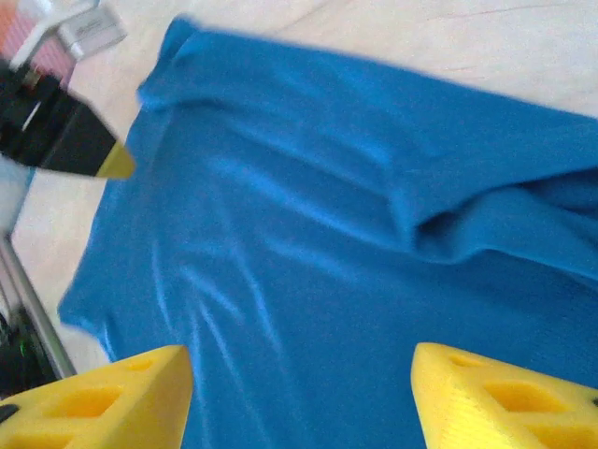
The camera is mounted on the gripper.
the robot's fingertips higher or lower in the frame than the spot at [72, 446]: Higher.
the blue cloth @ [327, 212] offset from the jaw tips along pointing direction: 13.1 cm.
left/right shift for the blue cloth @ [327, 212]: 1.7 cm to the right.
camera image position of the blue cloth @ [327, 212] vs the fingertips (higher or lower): Higher.
